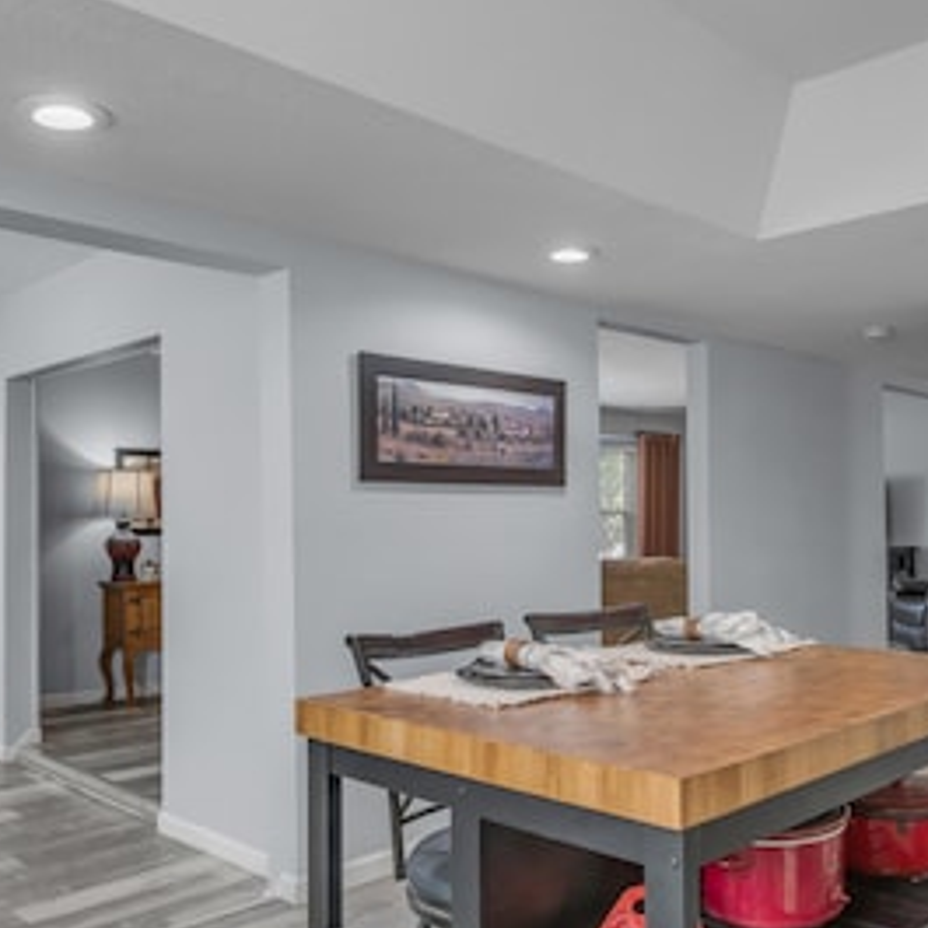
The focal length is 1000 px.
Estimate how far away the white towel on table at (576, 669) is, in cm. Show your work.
Edge pixels: (484, 659), (648, 674)
Actual span: about 30.0 cm
Apparent span = sqrt((648 - 484)^2 + (674 - 659)^2) = 165 px
Distance = focal length * actual span / apparent span = 1000 * 30.0 / 165 = 181.8 cm
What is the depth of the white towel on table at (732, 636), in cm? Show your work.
Edge pixels: (651, 636), (813, 641)
Actual span: about 37.8 cm
Apparent span = sqrt((813 - 651)^2 + (641 - 636)^2) = 162 px
Distance = focal length * actual span / apparent span = 1000 * 37.8 / 162 = 233.3 cm
